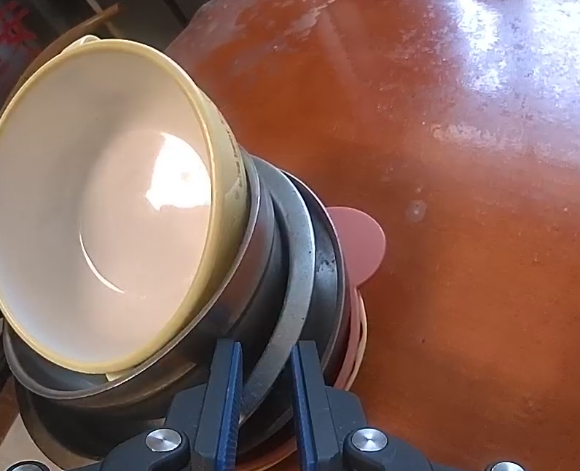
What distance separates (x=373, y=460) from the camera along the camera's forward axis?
0.241ft

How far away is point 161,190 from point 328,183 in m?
0.128

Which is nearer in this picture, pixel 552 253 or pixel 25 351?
pixel 25 351

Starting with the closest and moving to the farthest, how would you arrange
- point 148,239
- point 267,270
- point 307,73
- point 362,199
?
point 267,270, point 148,239, point 362,199, point 307,73

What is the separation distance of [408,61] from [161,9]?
3.998ft

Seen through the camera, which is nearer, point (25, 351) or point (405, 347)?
point (25, 351)

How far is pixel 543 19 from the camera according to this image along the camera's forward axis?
10.66 inches

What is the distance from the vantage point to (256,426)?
0.438 ft

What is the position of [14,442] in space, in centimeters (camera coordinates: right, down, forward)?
(-95.1, 72.8, 123.1)

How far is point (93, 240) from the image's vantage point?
166 mm

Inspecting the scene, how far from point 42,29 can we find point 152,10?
1.705 feet

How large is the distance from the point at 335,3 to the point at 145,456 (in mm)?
431

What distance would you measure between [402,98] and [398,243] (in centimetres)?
11.4

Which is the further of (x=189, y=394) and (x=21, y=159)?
(x=21, y=159)

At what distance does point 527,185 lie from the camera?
0.206 meters

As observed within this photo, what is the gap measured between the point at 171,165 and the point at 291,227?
4.8 cm

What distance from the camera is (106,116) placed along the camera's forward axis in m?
0.157

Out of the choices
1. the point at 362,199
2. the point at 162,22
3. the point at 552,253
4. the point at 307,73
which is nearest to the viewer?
the point at 552,253

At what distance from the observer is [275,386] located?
12.7 cm

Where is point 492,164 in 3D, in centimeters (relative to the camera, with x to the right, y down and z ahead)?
(10.9, -3.8, 22.2)

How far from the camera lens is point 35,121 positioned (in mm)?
151

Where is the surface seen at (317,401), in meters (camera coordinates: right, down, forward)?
(0.006, 0.036, 0.093)

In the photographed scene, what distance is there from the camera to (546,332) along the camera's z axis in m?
0.164
